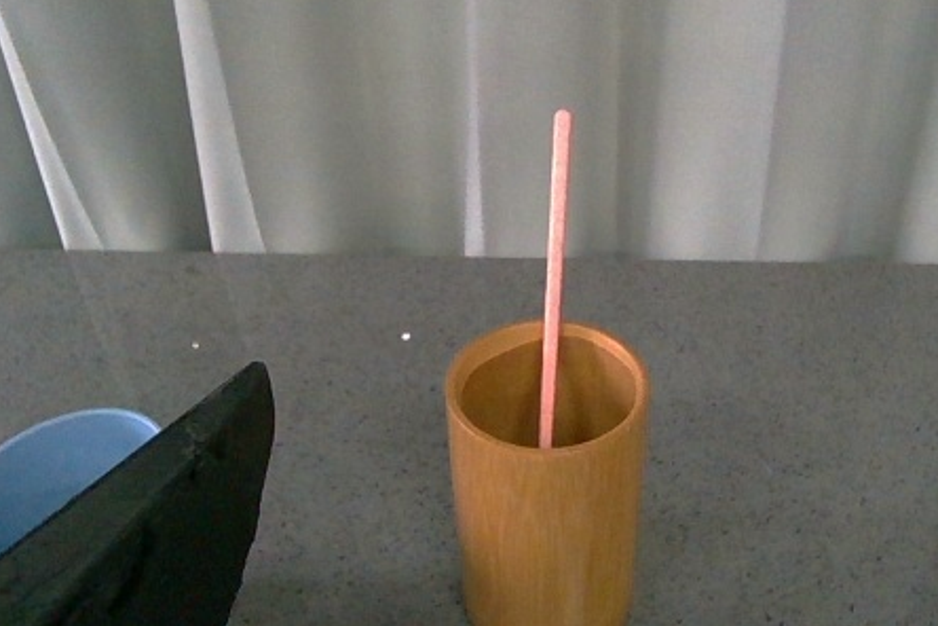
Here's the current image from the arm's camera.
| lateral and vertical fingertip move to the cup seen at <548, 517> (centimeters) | left: 0.3, then down: 19.3 |
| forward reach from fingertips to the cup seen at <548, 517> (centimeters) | 13.9 |
